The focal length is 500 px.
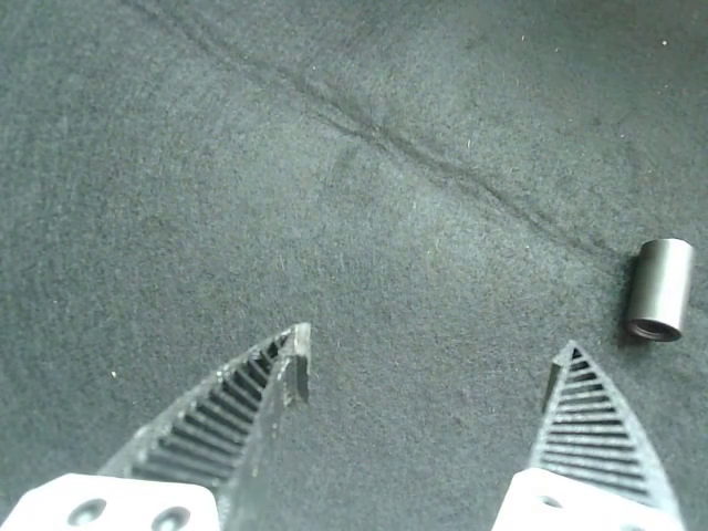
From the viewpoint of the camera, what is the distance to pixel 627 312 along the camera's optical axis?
18.9cm

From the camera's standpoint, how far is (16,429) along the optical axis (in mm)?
148

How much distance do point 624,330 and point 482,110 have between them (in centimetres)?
10.3

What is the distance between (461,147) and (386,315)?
0.08 metres

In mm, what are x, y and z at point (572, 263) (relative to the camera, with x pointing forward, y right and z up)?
(193, 88, -1)

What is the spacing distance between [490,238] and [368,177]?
0.05 metres

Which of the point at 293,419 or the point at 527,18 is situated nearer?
the point at 293,419

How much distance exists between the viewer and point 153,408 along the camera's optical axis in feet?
0.51

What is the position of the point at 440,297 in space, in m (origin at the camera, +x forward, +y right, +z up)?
(0.180, 0.035, -0.013)

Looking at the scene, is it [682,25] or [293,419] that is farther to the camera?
[682,25]

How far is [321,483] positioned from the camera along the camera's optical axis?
155 millimetres

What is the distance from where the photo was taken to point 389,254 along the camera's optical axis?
0.18m

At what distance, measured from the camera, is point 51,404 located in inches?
5.96

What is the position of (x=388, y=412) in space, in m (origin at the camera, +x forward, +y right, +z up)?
(0.165, 0.015, -0.050)

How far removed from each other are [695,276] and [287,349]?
0.571 feet

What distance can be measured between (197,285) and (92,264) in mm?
34

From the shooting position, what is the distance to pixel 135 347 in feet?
0.53

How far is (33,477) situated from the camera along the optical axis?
14.5 centimetres

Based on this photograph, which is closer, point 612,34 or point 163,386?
point 163,386

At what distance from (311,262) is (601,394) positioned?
106 millimetres

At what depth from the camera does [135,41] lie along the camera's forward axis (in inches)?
7.76
